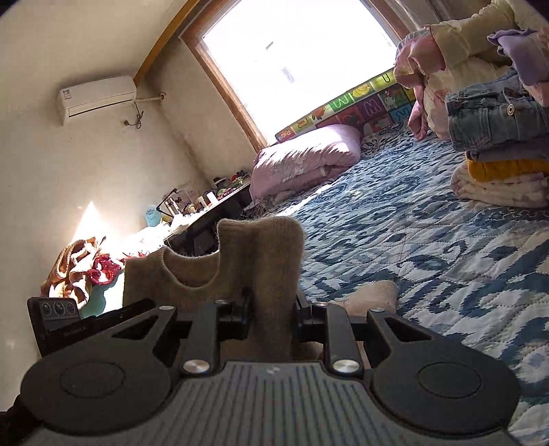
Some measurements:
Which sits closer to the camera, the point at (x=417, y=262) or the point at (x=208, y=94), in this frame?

The point at (x=417, y=262)

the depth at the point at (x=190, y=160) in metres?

~2.49 m

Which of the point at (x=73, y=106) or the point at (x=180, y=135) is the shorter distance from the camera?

The point at (x=73, y=106)

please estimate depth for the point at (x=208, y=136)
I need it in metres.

~2.30 m

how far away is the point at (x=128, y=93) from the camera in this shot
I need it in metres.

~1.94 m

